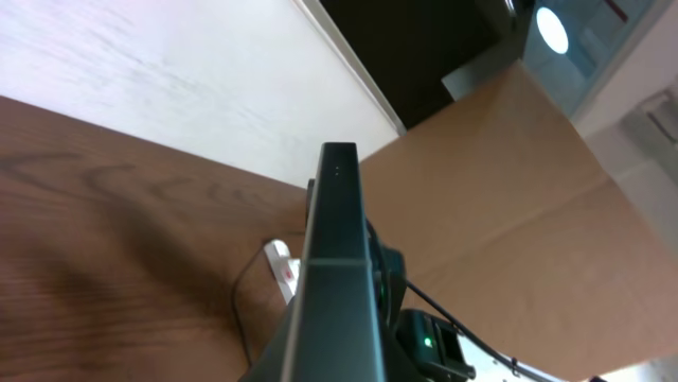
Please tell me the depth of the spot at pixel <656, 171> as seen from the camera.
9 feet

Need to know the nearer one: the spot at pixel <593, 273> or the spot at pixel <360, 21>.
The spot at pixel <360, 21>

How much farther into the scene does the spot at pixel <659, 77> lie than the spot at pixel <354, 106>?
5 feet

